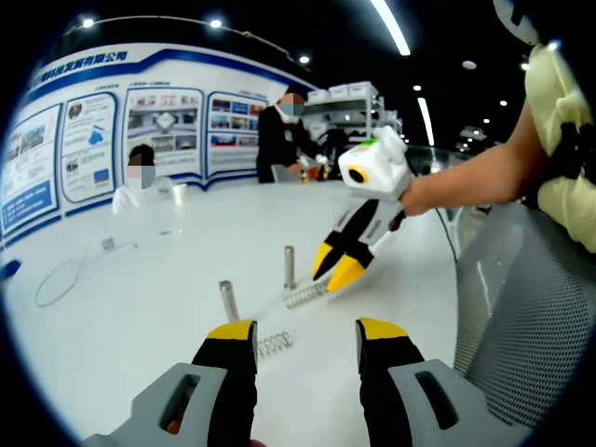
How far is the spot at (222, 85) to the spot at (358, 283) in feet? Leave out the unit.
8.7
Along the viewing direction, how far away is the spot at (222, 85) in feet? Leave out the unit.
6.0
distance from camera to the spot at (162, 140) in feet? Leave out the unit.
5.0
